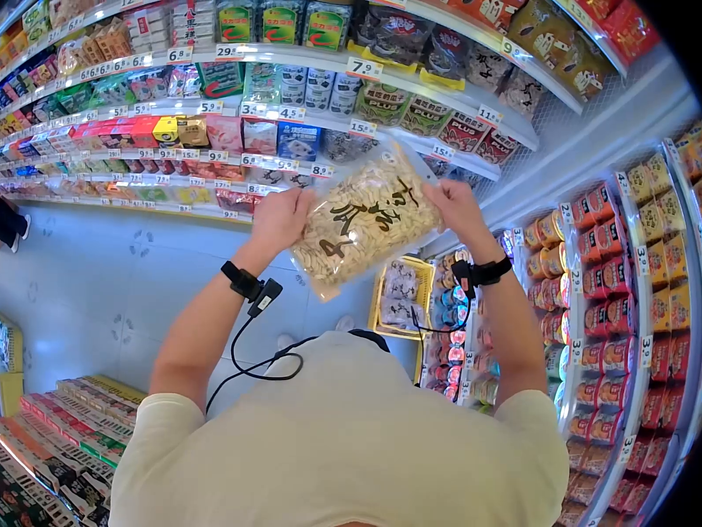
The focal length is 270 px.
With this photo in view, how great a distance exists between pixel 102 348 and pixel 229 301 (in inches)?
72.00

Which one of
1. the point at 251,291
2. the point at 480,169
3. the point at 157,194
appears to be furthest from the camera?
the point at 157,194

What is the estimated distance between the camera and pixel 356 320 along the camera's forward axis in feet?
5.58

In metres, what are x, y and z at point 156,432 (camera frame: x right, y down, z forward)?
(-0.197, 0.178, 0.185)

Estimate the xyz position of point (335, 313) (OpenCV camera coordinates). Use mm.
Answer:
(-94, 302, 1606)

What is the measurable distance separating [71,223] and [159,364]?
2.25 metres

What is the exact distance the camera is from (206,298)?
1.150 feet

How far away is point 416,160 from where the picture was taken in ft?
1.49

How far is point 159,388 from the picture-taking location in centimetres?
27.2

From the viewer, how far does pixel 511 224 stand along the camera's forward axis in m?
1.16

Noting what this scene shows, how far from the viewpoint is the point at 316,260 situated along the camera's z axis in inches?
17.58

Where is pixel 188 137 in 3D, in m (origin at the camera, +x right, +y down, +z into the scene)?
(-0.643, -0.525, 0.866)

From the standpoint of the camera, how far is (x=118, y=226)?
4.694 ft

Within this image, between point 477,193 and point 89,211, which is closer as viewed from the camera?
point 477,193

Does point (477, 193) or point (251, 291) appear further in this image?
point (477, 193)

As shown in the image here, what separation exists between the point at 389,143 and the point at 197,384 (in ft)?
1.66

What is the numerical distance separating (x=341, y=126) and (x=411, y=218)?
2.042 feet

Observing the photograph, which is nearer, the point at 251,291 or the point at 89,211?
the point at 251,291

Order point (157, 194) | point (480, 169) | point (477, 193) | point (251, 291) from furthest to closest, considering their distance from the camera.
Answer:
point (157, 194)
point (477, 193)
point (480, 169)
point (251, 291)

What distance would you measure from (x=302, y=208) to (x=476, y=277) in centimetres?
32.3

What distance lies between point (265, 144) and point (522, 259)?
47.99 inches

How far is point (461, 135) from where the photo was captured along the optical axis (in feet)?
2.89

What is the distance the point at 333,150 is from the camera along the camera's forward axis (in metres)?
1.00
